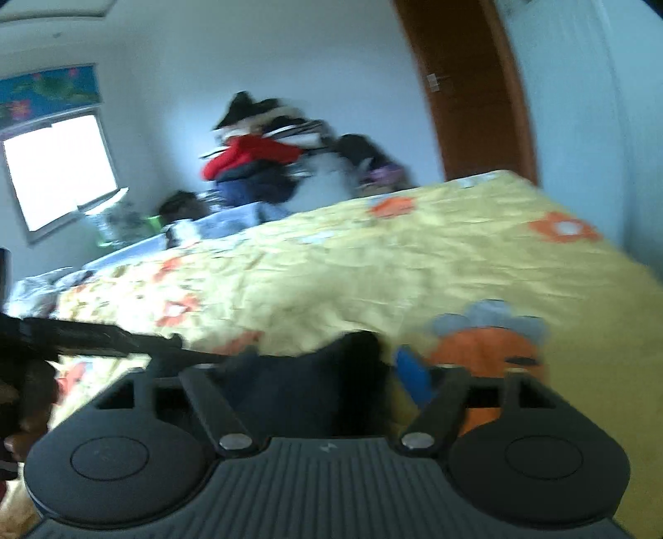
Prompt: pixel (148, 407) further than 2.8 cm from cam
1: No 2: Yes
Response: 2

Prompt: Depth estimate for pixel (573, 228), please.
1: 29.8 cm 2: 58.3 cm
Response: 1

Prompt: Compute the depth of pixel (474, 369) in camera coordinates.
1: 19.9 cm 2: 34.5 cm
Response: 1

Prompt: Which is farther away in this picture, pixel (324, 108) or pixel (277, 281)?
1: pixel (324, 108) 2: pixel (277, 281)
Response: 1

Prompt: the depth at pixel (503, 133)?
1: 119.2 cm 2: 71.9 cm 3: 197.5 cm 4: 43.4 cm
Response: 3

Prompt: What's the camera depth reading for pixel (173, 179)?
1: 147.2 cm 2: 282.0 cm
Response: 2

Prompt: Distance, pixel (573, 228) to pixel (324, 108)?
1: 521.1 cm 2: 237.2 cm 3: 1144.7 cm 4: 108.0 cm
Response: 2

